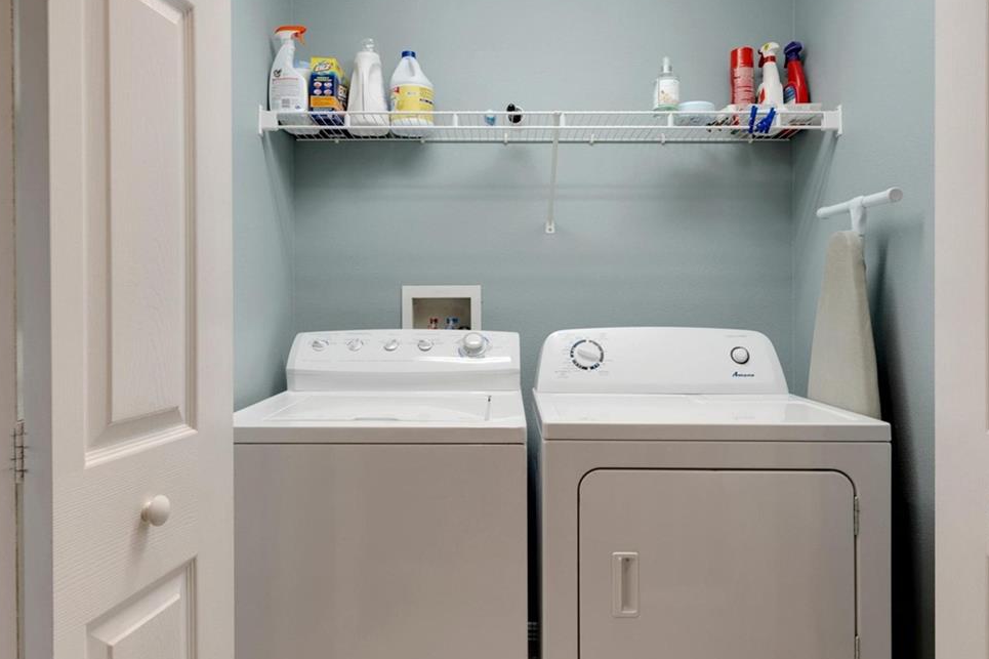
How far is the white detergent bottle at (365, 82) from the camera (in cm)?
229.3
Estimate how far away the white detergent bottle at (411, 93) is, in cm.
230.1
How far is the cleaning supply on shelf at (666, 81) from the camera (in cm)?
228.7
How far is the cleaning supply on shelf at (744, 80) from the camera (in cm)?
229.9
